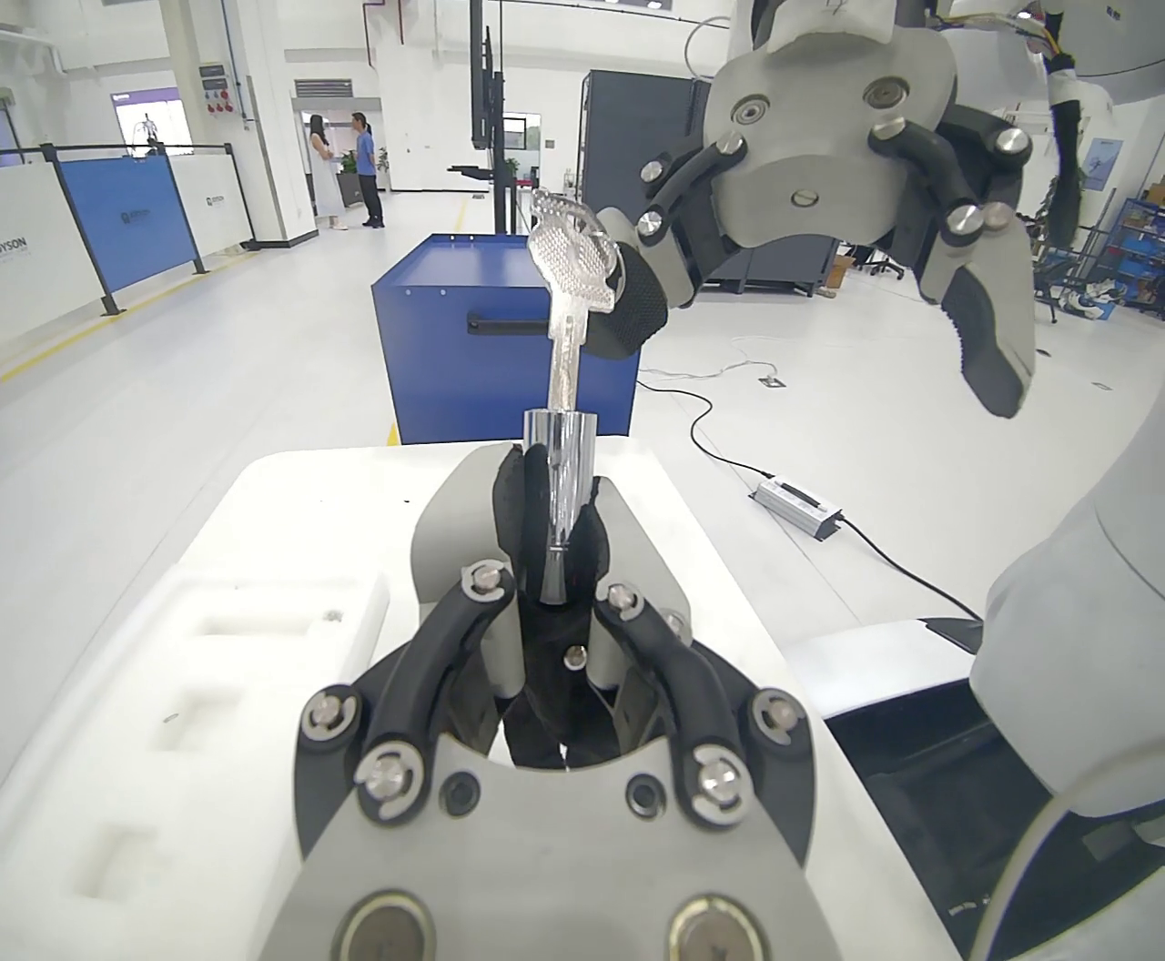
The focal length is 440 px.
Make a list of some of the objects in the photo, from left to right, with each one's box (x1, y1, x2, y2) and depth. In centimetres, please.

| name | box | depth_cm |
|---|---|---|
| white foam tray | [0, 569, 389, 961] | 24.7 |
| blue partition panel | [62, 157, 196, 290] | 321.9 |
| white partition panel | [170, 154, 252, 257] | 417.1 |
| dark gray cabinet | [305, 172, 363, 209] | 595.1 |
| blue metal cabinet | [372, 234, 638, 443] | 65.1 |
| dark gray cabinet | [577, 71, 837, 295] | 304.7 |
| silver power adapter | [751, 476, 842, 541] | 144.9 |

